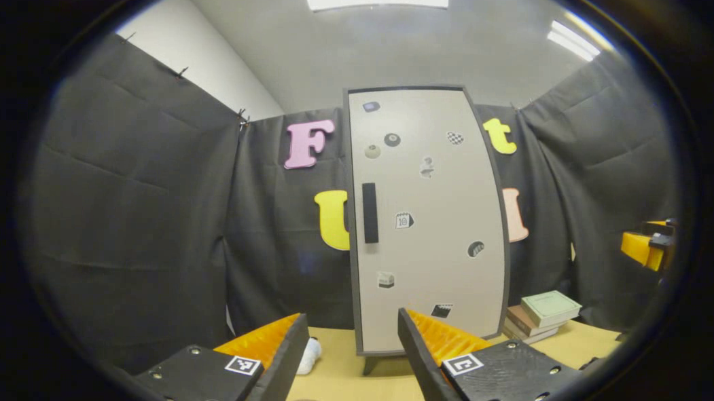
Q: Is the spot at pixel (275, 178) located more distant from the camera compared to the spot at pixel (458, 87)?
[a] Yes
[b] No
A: a
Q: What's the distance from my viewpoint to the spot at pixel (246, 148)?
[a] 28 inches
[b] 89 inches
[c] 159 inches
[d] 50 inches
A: d
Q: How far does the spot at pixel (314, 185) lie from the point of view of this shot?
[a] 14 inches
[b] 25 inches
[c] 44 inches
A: c
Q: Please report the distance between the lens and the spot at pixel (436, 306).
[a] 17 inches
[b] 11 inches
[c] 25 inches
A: a
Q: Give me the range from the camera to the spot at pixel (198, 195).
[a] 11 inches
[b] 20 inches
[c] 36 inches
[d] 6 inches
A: c
